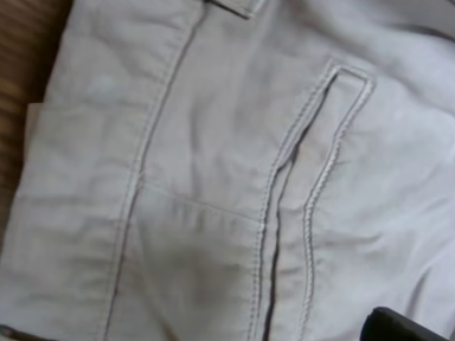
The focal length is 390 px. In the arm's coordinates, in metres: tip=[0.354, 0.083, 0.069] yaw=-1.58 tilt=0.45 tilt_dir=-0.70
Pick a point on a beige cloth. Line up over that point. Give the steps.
Beige cloth: pixel (293, 169)
Where the gripper would land: (128, 240)
Gap right in the image ≈ 0.080 m
Gap up in the image ≈ 0.031 m
Image right, in the arm's axes = (cos(yaw), sin(yaw)) = (cos(-1.58), sin(-1.58)) = (-0.009, -1.000)
Image up, in the arm's axes = (-sin(yaw), cos(yaw)) = (1.000, -0.009)
Move = gap right × image right + gap up × image up = 0.080 × (-0.009, -1.000) + 0.031 × (1.000, -0.009) = (0.030, -0.080) m
Target = tip + move = (0.354, 0.083) + (0.030, -0.080) = (0.384, 0.003) m
Distance to move = √(0.030² + (-0.080)²) = 0.085 m
Lined up already (within 0.02 m)? 0.085 ≥ 0.02, so no
